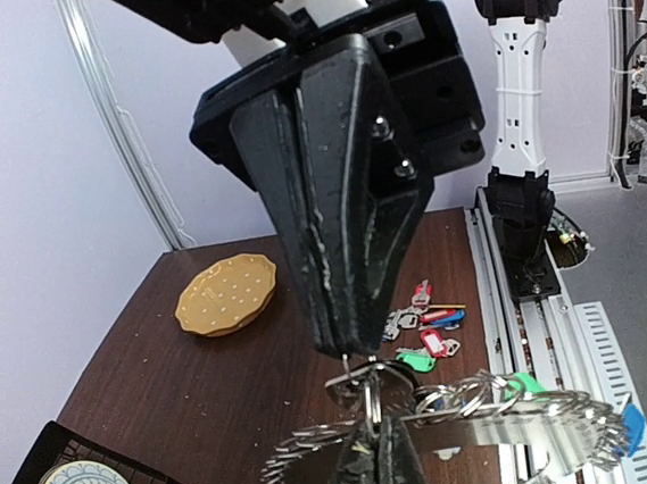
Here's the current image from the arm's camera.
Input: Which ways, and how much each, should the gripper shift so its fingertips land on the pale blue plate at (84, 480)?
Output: That's 33.1 cm to the left, 28.1 cm down and 7.6 cm forward.
